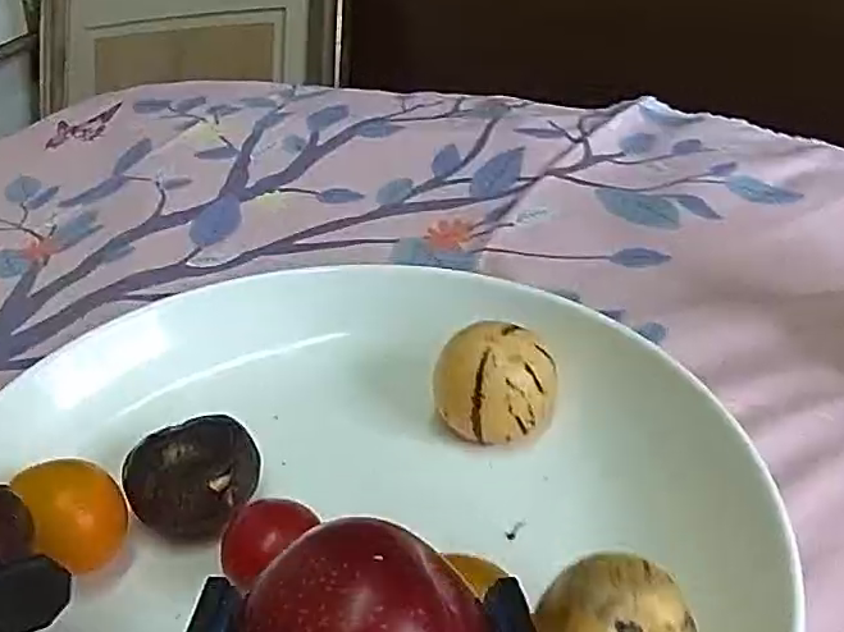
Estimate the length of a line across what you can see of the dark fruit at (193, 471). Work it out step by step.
Physical size ≈ 4.1 cm
Edge pixels: (148, 525), (236, 422)
Size in the image = √((236 − 148)² + (525 − 422)²) = 135 px
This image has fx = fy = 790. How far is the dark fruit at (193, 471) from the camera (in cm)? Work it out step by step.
Distance from the camera = focal length × physical size ÷ size in the image = 790 × 4.1 ÷ 135 = 24.0 cm
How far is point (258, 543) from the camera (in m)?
0.201
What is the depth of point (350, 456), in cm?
26.1
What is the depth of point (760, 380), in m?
0.273
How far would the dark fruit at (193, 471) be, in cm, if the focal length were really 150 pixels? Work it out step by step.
Distance from the camera = focal length × physical size ÷ size in the image = 150 × 4.1 ÷ 135 = 4.6 cm
